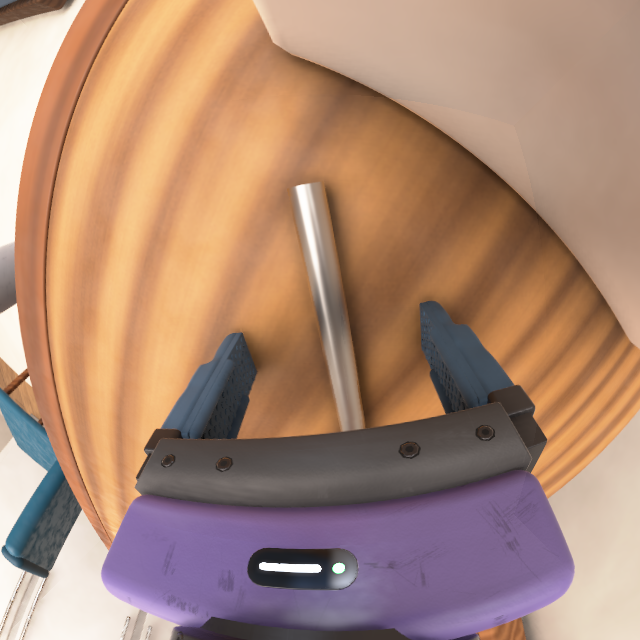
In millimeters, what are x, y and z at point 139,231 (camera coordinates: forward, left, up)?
(130, 98, 48)

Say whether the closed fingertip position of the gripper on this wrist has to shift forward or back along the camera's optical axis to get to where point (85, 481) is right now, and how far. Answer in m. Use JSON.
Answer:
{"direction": "forward", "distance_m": 0.138}

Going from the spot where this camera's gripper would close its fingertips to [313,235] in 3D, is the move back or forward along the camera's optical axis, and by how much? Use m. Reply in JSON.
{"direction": "back", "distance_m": 0.039}

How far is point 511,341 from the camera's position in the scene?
0.492 ft

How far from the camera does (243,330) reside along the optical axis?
0.15 meters

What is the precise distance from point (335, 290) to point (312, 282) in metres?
0.01

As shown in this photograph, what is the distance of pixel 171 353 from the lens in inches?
6.45

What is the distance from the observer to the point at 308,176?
118 millimetres

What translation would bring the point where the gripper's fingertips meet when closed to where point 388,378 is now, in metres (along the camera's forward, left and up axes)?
(0.011, -0.033, -0.024)

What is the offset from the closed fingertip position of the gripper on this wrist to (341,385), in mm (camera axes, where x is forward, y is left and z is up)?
(-5, -4, -23)

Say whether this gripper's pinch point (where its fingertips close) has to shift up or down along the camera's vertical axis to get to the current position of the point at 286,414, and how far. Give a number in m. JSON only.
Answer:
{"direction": "down", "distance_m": 0.051}

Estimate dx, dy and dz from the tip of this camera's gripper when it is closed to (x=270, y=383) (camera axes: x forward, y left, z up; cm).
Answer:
(1.6, 3.7, -2.8)

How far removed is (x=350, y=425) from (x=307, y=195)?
0.13 metres

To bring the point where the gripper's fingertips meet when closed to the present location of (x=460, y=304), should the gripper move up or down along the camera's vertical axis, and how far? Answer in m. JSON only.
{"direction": "up", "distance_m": 0.019}

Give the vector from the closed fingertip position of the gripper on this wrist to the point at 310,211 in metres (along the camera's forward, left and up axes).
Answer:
(-0.043, 0.011, 0.055)

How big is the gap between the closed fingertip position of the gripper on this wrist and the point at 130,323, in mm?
128

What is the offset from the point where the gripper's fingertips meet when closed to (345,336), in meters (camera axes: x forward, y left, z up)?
(-0.016, -0.005, 0.003)

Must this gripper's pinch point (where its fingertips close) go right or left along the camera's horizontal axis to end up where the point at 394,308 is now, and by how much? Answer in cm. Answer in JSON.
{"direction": "right", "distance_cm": 3.1}

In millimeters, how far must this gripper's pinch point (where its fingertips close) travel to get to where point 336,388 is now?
26
